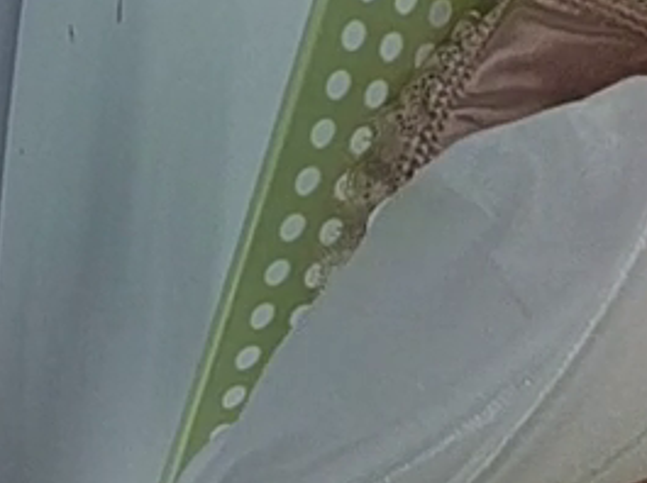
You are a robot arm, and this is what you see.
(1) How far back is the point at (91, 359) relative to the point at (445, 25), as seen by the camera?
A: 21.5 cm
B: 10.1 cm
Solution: A
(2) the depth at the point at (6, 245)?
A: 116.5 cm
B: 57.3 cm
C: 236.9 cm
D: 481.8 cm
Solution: B
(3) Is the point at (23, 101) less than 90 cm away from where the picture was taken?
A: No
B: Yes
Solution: B
